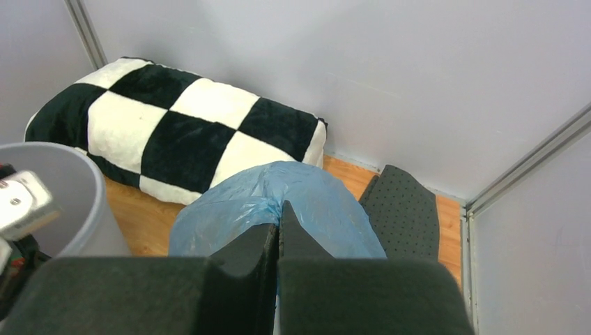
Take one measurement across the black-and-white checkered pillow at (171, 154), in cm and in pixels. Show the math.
Actual size ≈ 28.8 cm
Opposite edges: (157, 198), (197, 76)
Size in pixels = √((197 − 157)² + (198 − 76)²) = 128 px
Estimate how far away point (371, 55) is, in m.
0.641
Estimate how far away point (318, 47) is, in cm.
66.8
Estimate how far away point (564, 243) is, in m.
0.534
